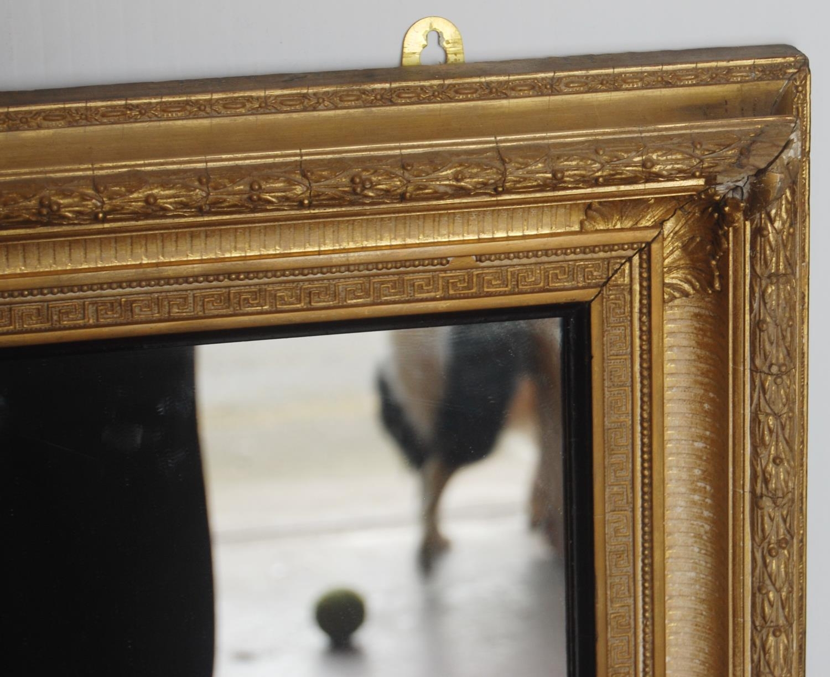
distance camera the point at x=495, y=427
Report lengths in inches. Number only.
26.5
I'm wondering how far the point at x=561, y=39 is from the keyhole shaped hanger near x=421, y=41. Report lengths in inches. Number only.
2.4
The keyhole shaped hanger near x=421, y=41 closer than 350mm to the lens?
Nope.
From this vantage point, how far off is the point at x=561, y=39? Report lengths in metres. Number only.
0.637
